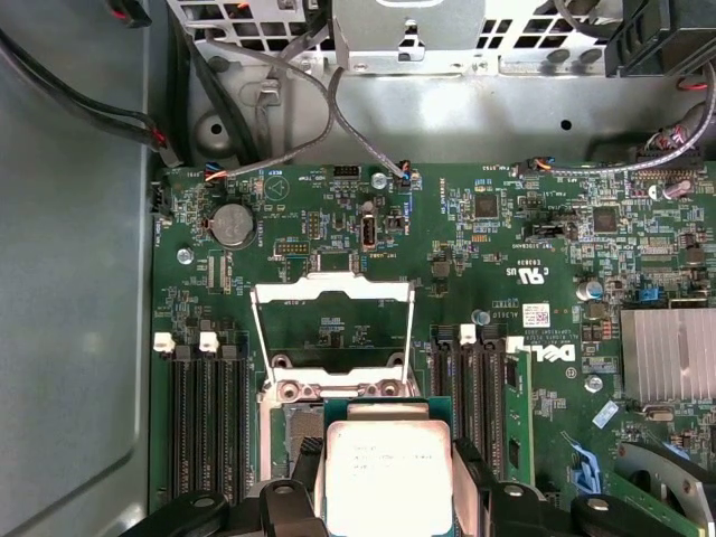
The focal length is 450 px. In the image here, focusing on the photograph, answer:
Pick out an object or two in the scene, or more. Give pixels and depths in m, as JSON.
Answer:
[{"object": "cover", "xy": [330, 282], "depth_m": 0.159}]

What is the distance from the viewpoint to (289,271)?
0.704ft

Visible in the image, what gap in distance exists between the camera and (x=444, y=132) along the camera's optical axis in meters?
0.23

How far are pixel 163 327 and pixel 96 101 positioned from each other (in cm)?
10.2

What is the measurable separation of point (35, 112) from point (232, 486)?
0.17 meters

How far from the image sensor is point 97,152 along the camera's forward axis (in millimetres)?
175

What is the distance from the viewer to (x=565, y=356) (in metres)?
0.21

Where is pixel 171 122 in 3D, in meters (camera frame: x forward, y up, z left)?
(0.230, 0.080, 0.097)

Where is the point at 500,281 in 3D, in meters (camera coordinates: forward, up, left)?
(0.214, -0.003, -0.069)

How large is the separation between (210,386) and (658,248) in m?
0.23

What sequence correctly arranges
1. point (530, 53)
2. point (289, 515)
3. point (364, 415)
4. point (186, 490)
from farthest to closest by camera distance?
1. point (530, 53)
2. point (186, 490)
3. point (364, 415)
4. point (289, 515)

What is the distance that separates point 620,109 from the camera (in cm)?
23.4

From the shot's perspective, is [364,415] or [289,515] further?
[364,415]

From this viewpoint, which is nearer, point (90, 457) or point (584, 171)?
point (90, 457)

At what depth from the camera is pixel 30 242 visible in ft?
0.45

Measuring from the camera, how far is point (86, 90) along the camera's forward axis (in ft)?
0.55

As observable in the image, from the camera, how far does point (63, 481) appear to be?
152mm

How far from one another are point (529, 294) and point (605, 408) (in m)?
0.07
